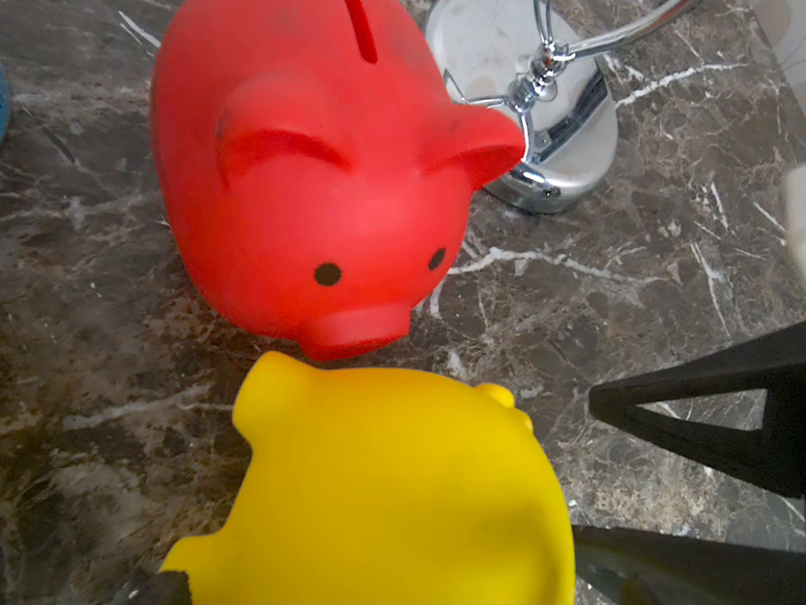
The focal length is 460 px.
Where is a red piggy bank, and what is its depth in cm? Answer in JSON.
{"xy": [323, 161], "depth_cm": 11.4}
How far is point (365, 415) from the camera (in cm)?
11.3
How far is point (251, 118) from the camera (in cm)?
9.6
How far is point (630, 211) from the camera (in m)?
0.321
